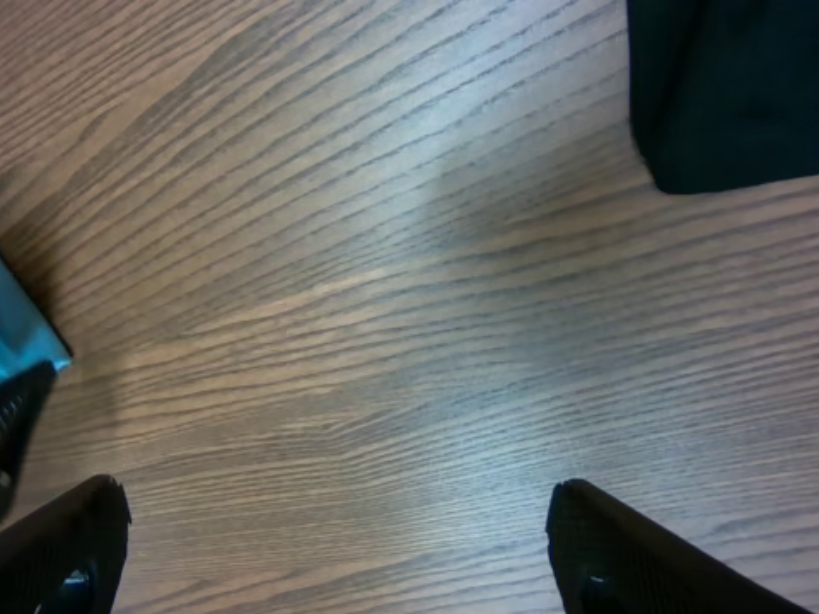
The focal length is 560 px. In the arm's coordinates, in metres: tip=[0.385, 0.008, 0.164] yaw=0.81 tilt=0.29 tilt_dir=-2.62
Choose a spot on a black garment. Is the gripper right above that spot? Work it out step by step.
Black garment: pixel (756, 70)
Spot straight below the gripper: (442, 257)
Gap right in the image ≈ 0.099 m
Gap up in the image ≈ 0.077 m
Image right, in the arm's axes = (cos(yaw), sin(yaw)) = (cos(0.81), sin(0.81)) = (0.689, 0.724)
Image up, in the arm's axes = (-sin(yaw), cos(yaw)) = (-0.724, 0.689)
Move = gap right * image right + gap up * image up = 0.099 * (0.689, 0.724) + 0.077 * (-0.724, 0.689) = (0.012, 0.125) m
Goal = tip + move = (0.385, 0.008) + (0.012, 0.125) = (0.397, 0.133) m
Distance to move = sqrt(0.012^2 + 0.125^2) = 0.126 m
Lined up (within 0.02 m)? 0.126 >= 0.02, so no
